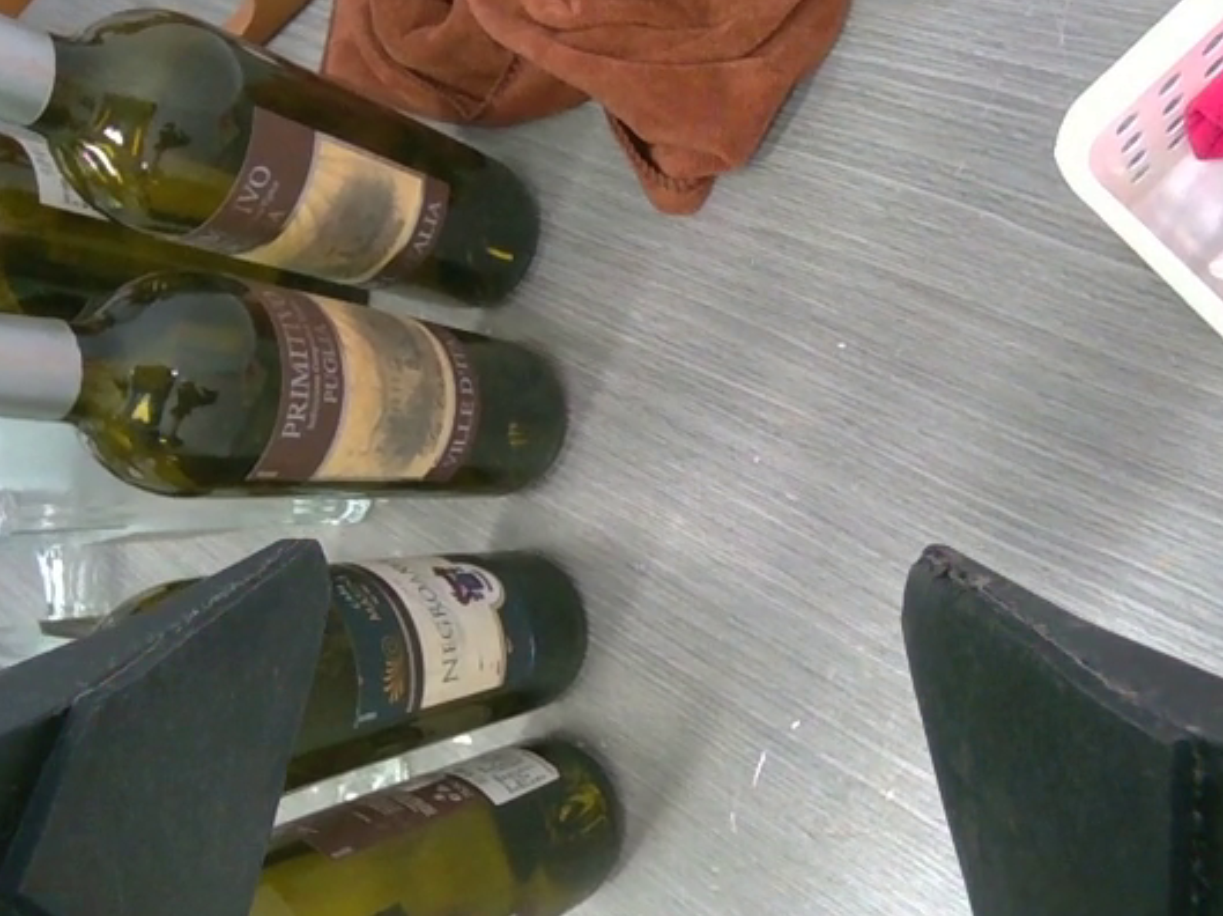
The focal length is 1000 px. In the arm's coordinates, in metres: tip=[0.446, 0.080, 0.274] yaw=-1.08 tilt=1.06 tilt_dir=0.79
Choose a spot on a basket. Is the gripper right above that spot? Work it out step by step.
Basket: pixel (1152, 188)
Spot straight below the gripper: (929, 555)
Gap right in the image ~ 0.083 m
Gap up in the image ~ 0.123 m
Image right, in the arm's axes = (cos(yaw), sin(yaw)) = (cos(-1.08), sin(-1.08)) = (0.471, -0.882)
Image up, in the arm's axes = (-sin(yaw), cos(yaw)) = (0.882, 0.471)
Move = gap right * image right + gap up * image up = 0.083 * (0.471, -0.882) + 0.123 * (0.882, 0.471) = (0.148, -0.015) m
Goal = tip + move = (0.446, 0.080) + (0.148, -0.015) = (0.594, 0.065) m
Length of the move = sqrt(0.148**2 + (-0.015)**2) = 0.149 m
Lined up (within 0.02 m)? 0.149 >= 0.02, so no
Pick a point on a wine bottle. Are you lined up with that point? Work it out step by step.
Wine bottle: pixel (239, 389)
Spot straight below the gripper: (929, 555)
Gap right in the image ~ -0.171 m
Gap up in the image ~ 0.051 m
Image right, in the arm's axes = (cos(yaw), sin(yaw)) = (cos(-1.08), sin(-1.08)) = (0.471, -0.882)
Image up, in the arm's axes = (-sin(yaw), cos(yaw)) = (0.882, 0.471)
Move = gap right * image right + gap up * image up = -0.171 * (0.471, -0.882) + 0.051 * (0.882, 0.471) = (-0.036, 0.175) m
Goal = tip + move = (0.446, 0.080) + (-0.036, 0.175) = (0.410, 0.255) m
Length of the move = sqrt((-0.036)**2 + 0.175**2) = 0.179 m
Lined up (within 0.02 m)? 0.179 >= 0.02, so no
